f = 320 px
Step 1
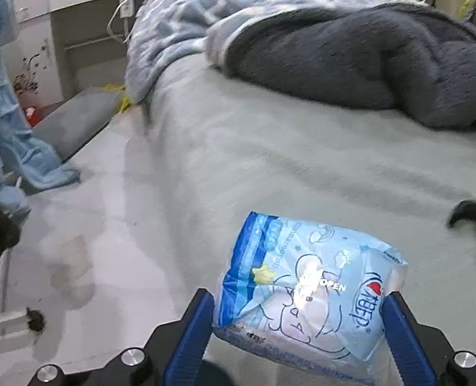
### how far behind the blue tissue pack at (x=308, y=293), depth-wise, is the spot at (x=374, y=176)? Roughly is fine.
16 centimetres

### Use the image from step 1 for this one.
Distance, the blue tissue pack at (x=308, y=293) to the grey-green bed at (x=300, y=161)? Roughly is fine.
19 centimetres

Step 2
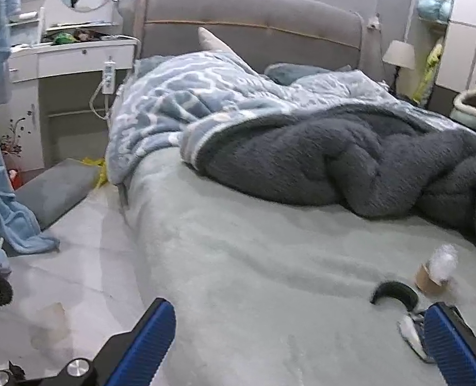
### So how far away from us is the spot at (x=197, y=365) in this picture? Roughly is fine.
28 centimetres

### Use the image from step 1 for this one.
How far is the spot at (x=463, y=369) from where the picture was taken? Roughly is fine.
6 centimetres

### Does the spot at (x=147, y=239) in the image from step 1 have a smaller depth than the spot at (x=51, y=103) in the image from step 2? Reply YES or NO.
YES

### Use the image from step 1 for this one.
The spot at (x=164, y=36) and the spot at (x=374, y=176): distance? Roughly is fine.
58 centimetres

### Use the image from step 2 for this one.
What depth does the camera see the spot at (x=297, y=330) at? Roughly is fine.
27 centimetres

